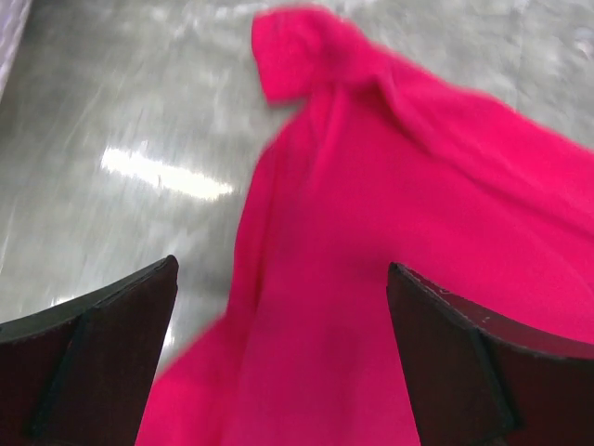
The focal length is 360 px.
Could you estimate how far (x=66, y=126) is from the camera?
200 mm

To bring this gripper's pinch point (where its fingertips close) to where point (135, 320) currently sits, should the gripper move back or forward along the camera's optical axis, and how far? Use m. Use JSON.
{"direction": "back", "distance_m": 0.038}

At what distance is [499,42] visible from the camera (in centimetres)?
24.6

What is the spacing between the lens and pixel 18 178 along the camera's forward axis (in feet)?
0.646

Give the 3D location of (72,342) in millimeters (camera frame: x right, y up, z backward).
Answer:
(-50, -26, -81)

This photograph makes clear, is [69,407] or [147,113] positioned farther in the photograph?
[147,113]

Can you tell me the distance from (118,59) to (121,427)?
18.9cm

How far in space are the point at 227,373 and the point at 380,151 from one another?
0.163 meters

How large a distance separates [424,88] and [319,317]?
15.3 cm

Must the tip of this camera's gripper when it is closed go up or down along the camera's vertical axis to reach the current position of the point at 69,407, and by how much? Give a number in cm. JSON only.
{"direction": "down", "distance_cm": 2.3}

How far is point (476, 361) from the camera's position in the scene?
0.247 feet

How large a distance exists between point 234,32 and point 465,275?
0.207 metres

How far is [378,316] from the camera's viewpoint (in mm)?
221

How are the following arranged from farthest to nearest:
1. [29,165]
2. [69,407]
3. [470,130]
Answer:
[470,130] > [29,165] > [69,407]

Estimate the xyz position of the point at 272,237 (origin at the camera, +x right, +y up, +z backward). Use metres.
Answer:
(-0.014, -0.007, -0.214)

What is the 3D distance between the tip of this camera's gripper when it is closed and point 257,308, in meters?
0.074

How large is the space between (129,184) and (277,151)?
8.7 cm

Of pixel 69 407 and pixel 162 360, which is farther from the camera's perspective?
pixel 162 360

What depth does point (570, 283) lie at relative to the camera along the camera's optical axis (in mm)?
240

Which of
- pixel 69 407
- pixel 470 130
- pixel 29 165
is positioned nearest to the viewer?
pixel 69 407

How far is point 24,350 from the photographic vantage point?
0.067m

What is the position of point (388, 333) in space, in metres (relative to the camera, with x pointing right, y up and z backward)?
(0.057, -0.066, -0.222)

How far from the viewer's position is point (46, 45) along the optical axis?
0.646 ft

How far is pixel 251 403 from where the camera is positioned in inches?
8.19

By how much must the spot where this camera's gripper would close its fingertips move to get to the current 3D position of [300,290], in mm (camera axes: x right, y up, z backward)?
(9, -20, -64)

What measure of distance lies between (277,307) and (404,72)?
0.161 m

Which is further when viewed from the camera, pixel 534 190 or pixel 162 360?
pixel 534 190
